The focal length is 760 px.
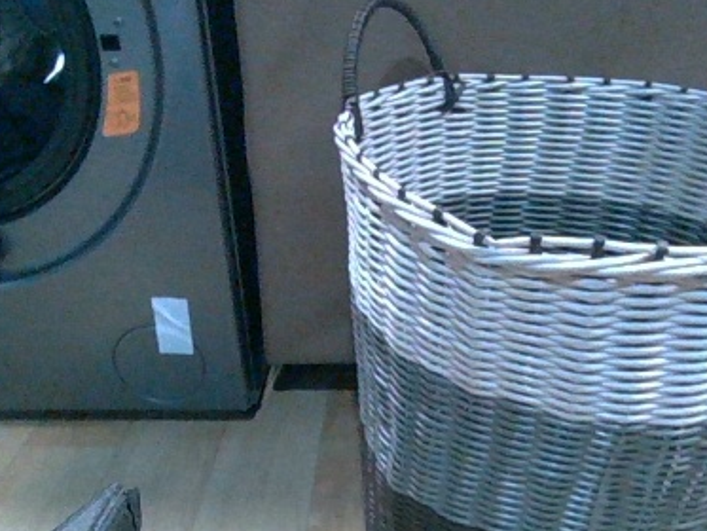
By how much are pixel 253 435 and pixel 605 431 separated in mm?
548

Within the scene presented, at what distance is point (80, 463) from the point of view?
2.968 feet

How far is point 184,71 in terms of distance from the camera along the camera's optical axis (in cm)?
75.3

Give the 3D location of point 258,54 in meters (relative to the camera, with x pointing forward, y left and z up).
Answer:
(0.777, 0.095, 0.211)

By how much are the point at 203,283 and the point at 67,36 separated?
0.284m

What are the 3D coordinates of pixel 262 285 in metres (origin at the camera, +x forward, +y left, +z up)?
(0.902, 0.108, -0.025)

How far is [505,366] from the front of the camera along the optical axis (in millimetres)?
497

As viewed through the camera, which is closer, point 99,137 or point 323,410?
point 99,137

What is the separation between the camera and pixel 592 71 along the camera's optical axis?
76.2 cm

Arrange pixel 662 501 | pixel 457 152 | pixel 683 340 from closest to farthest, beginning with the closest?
pixel 683 340 → pixel 662 501 → pixel 457 152

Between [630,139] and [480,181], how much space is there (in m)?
0.153

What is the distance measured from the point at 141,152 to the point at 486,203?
0.358m

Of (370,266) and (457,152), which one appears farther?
(457,152)

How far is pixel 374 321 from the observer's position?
57.1 cm

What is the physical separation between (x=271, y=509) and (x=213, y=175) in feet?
1.216

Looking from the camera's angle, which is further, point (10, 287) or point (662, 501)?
point (10, 287)

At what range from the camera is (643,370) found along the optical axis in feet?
1.539

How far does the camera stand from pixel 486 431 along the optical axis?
20.98 inches

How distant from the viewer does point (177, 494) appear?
0.851 meters

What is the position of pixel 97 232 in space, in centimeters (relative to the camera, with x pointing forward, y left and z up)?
(83.7, 28.0, 3.5)

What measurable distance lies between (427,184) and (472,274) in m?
0.276

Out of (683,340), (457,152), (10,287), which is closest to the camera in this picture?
(683,340)

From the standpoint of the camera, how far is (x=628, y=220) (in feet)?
2.553
